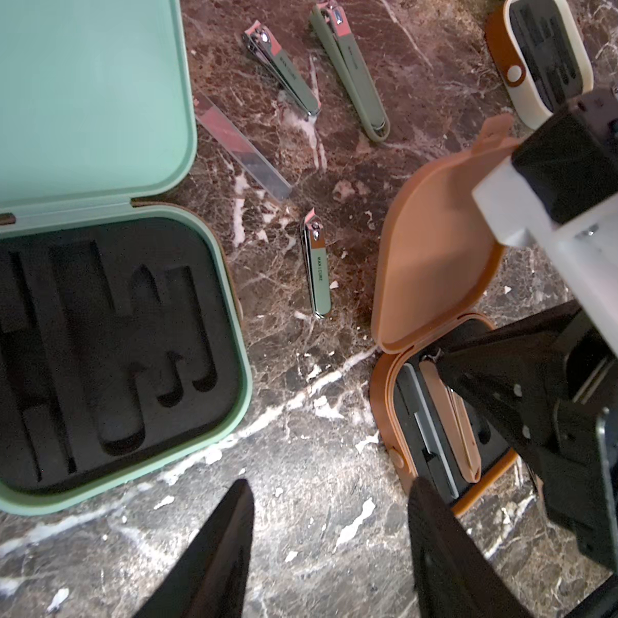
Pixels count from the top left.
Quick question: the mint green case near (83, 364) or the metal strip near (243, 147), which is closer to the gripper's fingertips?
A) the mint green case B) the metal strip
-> A
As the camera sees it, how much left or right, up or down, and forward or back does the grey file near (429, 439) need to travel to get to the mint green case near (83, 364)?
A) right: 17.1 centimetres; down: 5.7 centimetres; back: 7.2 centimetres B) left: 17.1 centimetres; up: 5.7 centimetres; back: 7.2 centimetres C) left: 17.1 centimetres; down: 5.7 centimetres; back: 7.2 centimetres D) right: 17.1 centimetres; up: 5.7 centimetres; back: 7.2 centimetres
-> B
